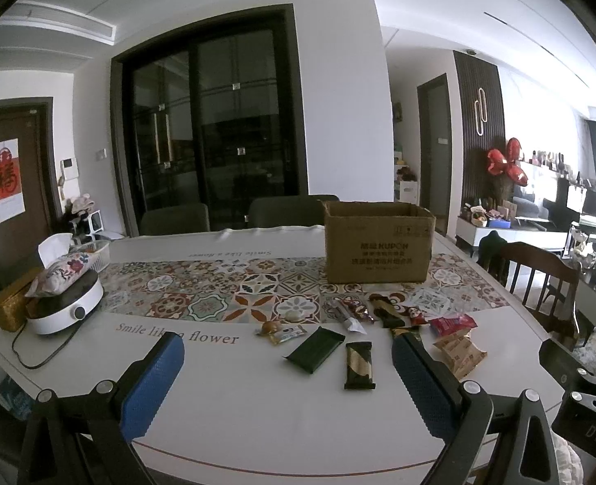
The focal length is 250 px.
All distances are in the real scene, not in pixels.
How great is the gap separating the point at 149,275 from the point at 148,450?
53.6 centimetres

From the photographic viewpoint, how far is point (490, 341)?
30.9cm

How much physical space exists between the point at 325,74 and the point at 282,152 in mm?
632

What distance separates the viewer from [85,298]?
399mm

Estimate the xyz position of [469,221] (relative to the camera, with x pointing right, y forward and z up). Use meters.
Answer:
(1.742, 2.126, 0.251)

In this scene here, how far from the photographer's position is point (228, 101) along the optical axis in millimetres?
1551

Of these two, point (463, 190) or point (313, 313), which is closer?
point (313, 313)

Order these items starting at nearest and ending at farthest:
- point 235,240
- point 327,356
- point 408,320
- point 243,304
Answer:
point 327,356 < point 408,320 < point 243,304 < point 235,240

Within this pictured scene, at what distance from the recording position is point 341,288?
0.518 meters

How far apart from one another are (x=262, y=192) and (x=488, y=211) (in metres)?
2.323

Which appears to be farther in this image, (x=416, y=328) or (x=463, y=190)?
(x=463, y=190)

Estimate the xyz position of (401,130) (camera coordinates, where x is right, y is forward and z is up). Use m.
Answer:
(1.764, 3.738, 1.934)

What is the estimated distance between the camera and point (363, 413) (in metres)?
0.238

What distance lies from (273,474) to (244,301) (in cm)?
34.7

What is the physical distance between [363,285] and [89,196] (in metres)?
2.386

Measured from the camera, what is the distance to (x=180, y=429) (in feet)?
0.695

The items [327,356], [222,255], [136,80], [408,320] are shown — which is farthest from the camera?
[136,80]

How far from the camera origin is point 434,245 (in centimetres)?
71.2

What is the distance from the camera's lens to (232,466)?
17.5 centimetres

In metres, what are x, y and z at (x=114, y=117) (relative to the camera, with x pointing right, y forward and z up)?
(-1.468, 1.464, 1.062)

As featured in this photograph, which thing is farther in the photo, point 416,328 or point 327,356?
point 416,328

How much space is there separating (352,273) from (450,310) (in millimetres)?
219

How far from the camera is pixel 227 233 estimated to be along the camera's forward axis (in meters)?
0.925
